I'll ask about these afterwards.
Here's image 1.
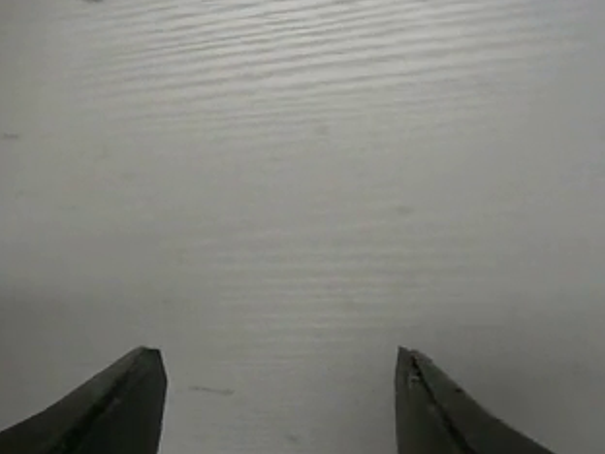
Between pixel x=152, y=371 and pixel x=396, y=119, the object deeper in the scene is pixel x=396, y=119.
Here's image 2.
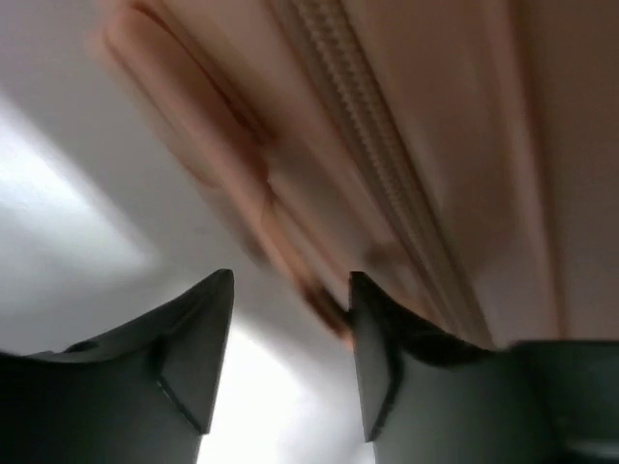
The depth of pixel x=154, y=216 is 161 mm.
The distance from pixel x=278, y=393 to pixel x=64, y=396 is 204 mm.
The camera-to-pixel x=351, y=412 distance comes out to 302 mm.
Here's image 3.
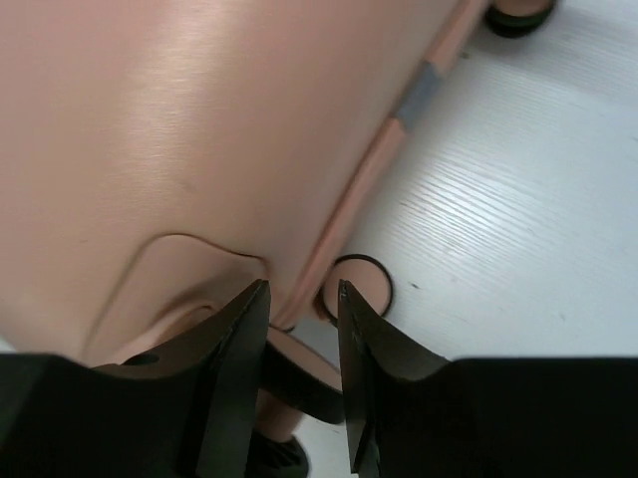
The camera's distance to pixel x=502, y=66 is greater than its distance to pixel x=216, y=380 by 228 mm.
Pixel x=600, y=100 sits 285 mm from the camera.
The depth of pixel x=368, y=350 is 82 mm.
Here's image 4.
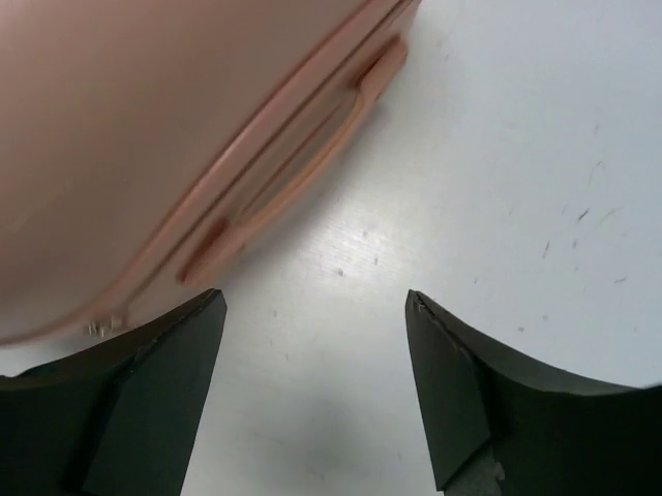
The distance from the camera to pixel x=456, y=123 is 344 mm.
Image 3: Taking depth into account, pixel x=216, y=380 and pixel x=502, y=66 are 326 mm apart.
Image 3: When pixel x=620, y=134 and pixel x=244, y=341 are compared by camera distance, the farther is pixel x=620, y=134.
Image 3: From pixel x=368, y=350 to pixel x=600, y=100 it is 312 mm.
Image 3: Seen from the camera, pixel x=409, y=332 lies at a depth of 312 mm.
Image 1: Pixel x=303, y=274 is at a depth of 283 mm.
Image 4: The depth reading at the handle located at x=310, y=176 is 266 mm.
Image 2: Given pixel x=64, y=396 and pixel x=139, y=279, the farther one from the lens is pixel x=139, y=279.
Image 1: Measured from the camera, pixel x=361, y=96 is 274 mm away.
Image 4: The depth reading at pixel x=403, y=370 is 314 mm.
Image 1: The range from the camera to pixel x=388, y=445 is 284 mm.
